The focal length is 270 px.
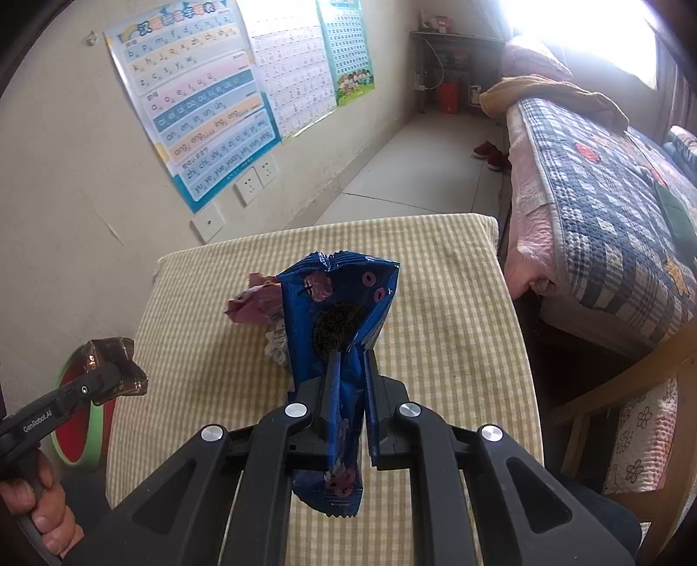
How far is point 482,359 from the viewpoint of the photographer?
0.767 ft

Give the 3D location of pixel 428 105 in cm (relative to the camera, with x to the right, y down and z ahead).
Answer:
(65.7, -154.6, 173.1)

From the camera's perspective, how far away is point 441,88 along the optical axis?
60.49 inches

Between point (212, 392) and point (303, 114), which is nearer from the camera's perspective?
point (212, 392)

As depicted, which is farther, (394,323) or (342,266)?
(394,323)

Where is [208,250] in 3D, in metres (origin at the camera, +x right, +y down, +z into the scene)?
(-0.235, -0.071, 0.401)

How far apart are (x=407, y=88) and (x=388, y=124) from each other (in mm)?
444

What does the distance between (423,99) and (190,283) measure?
216.1 cm

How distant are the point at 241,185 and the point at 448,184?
0.918 metres

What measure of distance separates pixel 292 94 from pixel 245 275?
29.62 inches

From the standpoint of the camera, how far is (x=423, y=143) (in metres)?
1.403

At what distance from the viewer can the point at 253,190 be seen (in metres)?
0.759

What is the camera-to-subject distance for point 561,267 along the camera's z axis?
0.238 metres

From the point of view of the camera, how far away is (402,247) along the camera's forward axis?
0.334 m

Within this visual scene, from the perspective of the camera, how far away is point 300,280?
127mm

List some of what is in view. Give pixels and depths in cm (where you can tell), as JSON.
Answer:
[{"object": "table", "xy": [458, 314], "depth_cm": 26.6}, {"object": "blue Oreo wrapper", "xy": [343, 314], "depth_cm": 12.2}, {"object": "wooden chair", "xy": [578, 439]}, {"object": "patchwork quilt", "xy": [610, 209]}]

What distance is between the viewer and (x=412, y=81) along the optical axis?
1.490 metres

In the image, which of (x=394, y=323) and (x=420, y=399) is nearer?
(x=420, y=399)
